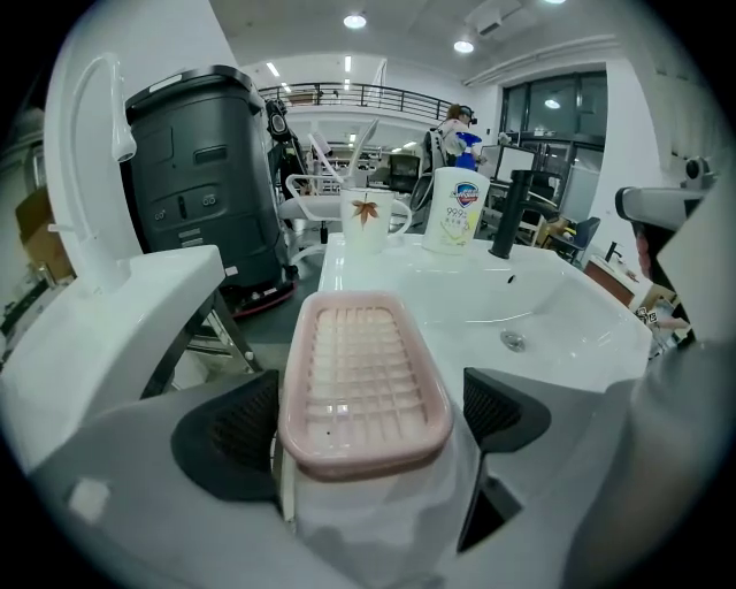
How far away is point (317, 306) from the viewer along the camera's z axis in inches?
5.35

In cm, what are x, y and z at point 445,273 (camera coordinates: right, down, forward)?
(10.7, -2.9, 24.1)

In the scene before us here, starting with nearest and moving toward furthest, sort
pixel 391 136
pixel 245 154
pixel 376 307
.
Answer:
pixel 376 307, pixel 245 154, pixel 391 136

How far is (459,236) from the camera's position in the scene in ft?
0.877

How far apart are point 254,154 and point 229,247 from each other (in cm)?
38.7

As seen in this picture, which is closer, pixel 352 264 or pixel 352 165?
pixel 352 264

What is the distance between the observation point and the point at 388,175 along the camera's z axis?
2584 millimetres

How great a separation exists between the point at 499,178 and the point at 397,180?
58.49 inches

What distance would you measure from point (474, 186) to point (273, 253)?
798 millimetres

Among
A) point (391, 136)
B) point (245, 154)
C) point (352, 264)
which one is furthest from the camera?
point (391, 136)

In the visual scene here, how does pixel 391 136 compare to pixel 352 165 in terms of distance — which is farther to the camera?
pixel 391 136

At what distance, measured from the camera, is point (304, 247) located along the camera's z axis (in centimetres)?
123.5

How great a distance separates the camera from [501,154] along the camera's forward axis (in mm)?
1294

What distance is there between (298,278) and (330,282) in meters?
0.882

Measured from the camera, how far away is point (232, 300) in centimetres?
65.6

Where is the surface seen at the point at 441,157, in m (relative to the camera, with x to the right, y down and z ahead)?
(0.655, -1.297, 1.340)

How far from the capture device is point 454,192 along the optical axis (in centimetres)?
22.8

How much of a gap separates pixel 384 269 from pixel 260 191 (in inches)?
28.11

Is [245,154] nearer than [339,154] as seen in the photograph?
Yes

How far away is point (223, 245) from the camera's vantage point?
21.22 inches

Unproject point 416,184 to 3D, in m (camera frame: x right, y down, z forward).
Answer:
(0.512, -1.243, 1.766)

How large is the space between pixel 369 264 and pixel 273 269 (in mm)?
682

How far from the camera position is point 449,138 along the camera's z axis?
4.044 feet
